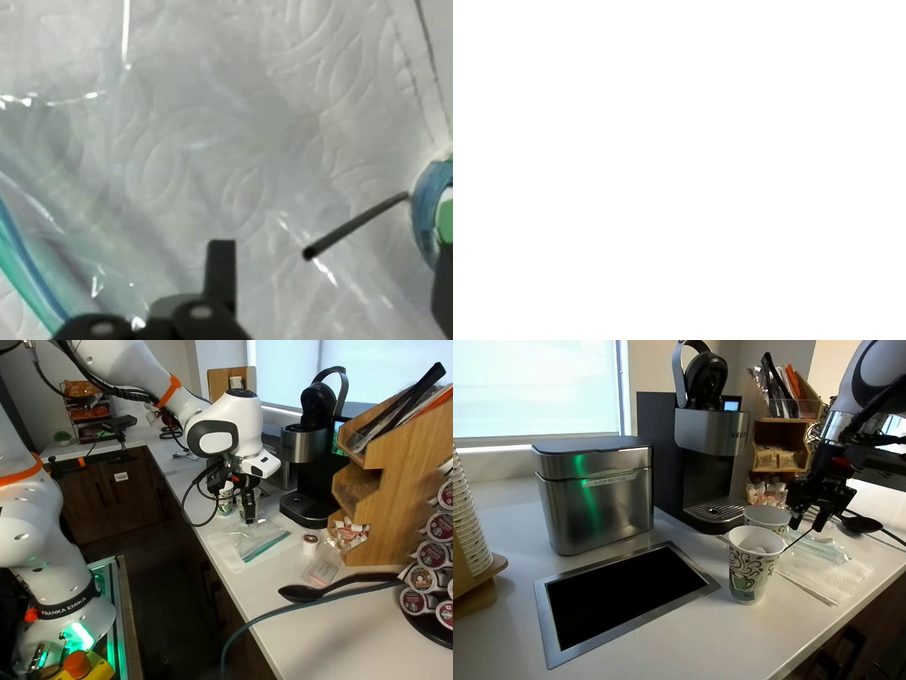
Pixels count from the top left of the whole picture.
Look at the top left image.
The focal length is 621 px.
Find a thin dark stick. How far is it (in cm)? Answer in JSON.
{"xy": [355, 226], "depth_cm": 24.9}
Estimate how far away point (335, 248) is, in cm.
25.0
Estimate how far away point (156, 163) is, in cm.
22.4
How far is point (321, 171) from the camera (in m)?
0.24
